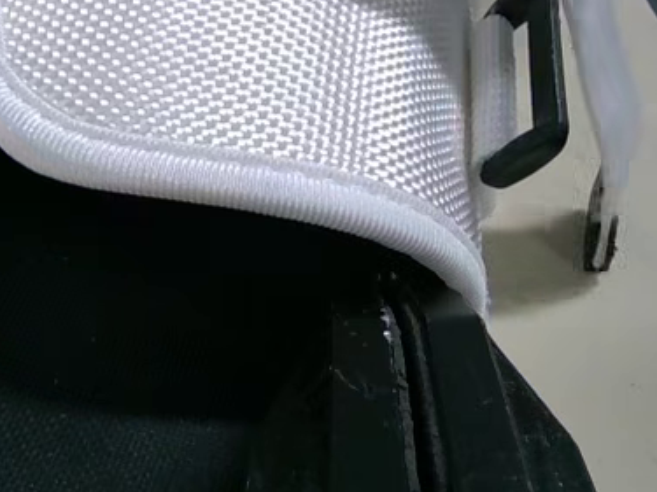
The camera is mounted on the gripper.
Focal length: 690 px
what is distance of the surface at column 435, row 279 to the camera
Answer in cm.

Approximately 8.2 cm.

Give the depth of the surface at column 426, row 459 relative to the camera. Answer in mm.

Approximately 61 mm.

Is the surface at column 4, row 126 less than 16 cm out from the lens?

yes

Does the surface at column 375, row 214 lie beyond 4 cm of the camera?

yes

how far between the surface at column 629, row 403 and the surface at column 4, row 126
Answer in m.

roughly 0.117 m

